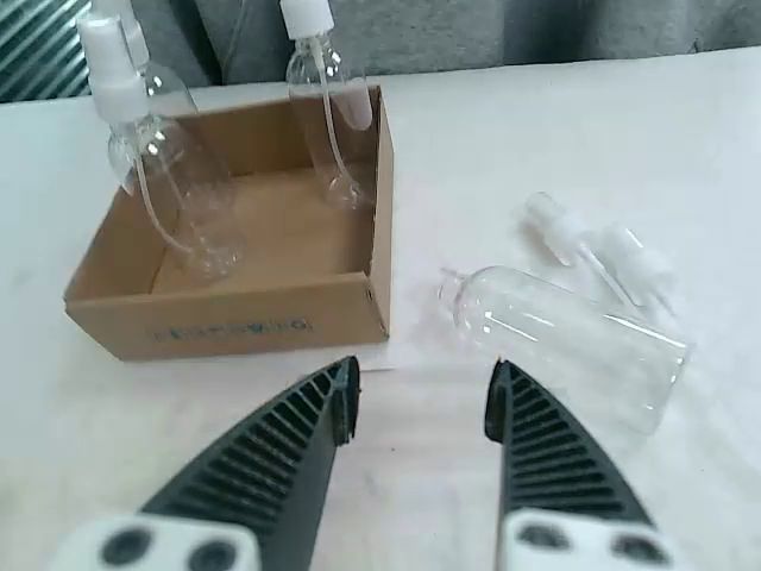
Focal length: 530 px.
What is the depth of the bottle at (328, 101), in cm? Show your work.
True size ≈ 4.5 cm
Edges: (295, 111), (367, 90)
Apparent size = √((367 − 295)² + (111 − 90)²) = 75 px
Depth = focal length × true size ÷ apparent size = 530 × 4.5 ÷ 75 = 31.8 cm
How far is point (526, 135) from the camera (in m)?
0.397
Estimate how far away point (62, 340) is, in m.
0.339
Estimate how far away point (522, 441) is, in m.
0.102
